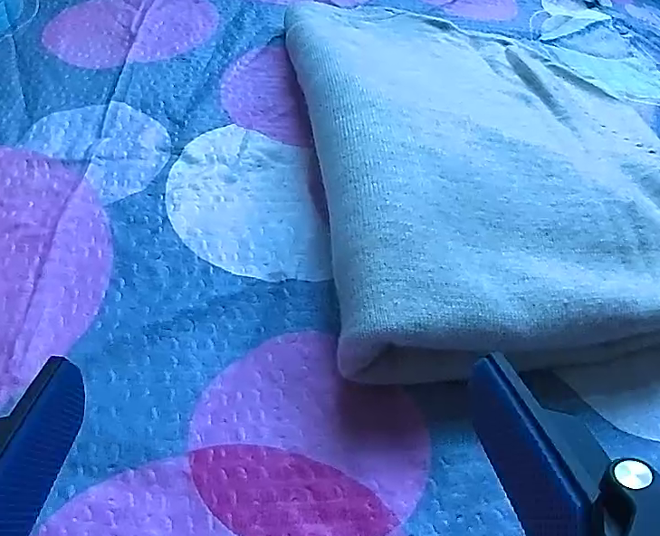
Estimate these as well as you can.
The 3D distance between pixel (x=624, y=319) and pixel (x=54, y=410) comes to 0.19 meters.
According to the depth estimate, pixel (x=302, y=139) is 0.29 meters from the camera.
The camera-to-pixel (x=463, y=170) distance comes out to 0.22 meters.
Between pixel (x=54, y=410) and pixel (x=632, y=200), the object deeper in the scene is pixel (x=632, y=200).
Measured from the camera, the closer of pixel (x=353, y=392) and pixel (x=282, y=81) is pixel (x=353, y=392).
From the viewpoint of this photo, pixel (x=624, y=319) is 0.20 meters away.
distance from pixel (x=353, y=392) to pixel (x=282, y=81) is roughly 0.21 meters
